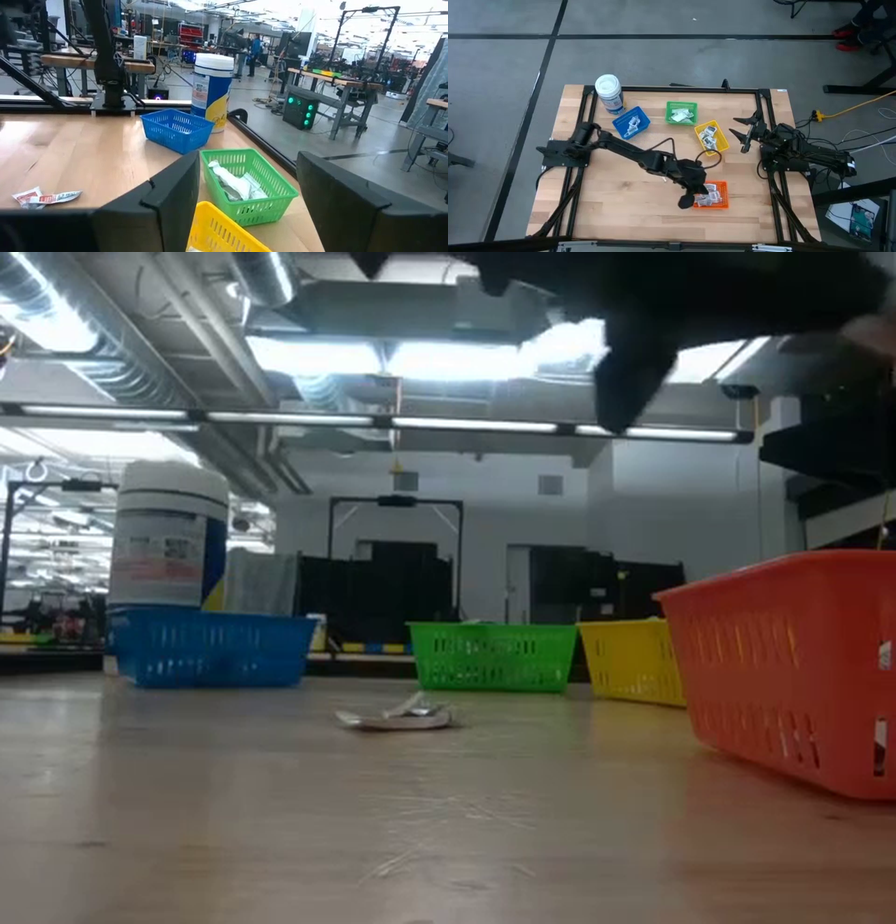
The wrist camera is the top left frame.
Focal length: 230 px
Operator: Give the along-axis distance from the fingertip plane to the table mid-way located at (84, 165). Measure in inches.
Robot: ~11.2 in
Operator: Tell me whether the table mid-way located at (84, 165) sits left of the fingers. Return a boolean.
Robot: true
